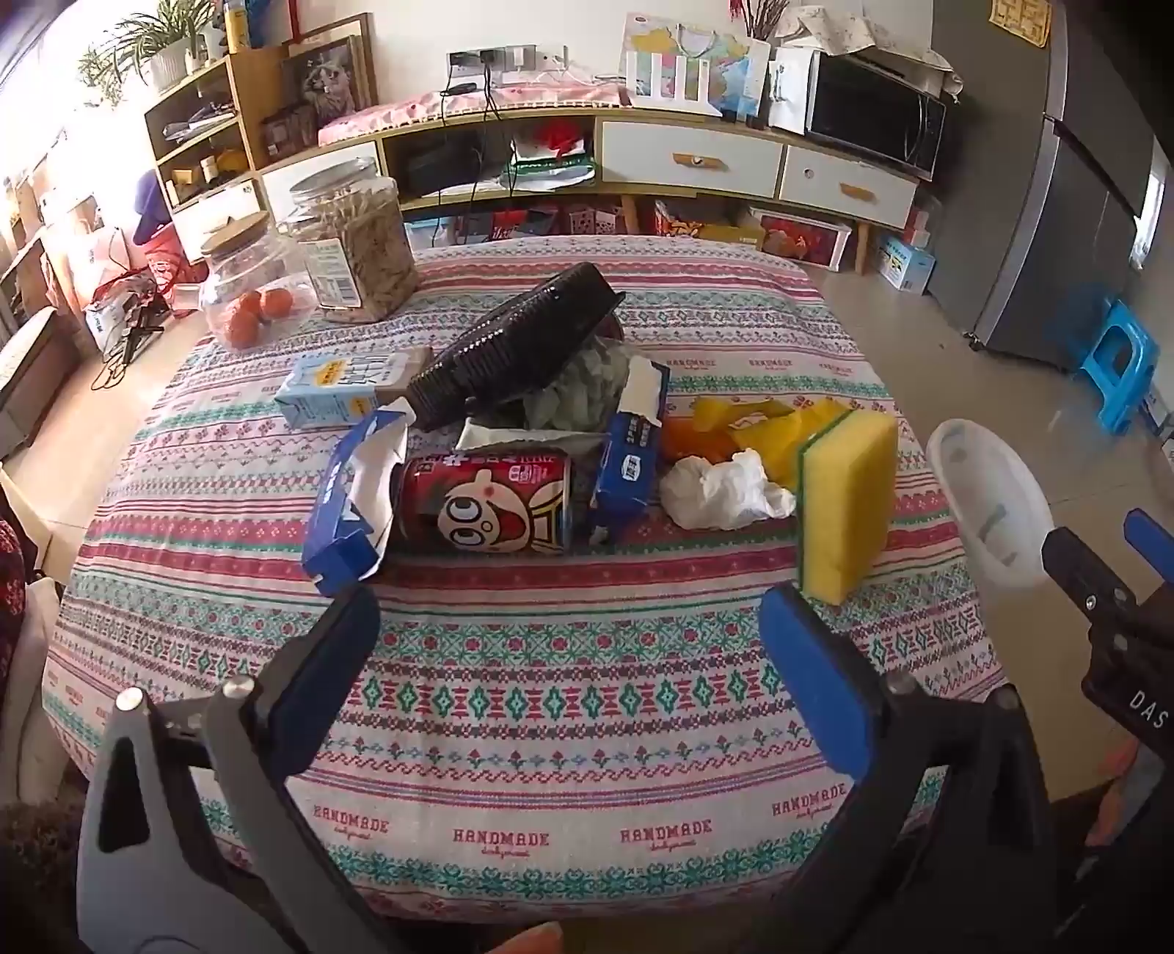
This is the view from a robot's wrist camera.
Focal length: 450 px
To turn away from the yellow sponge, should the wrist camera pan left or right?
left

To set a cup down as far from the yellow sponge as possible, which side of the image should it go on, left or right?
left

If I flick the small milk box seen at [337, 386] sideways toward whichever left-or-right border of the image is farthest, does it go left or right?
right

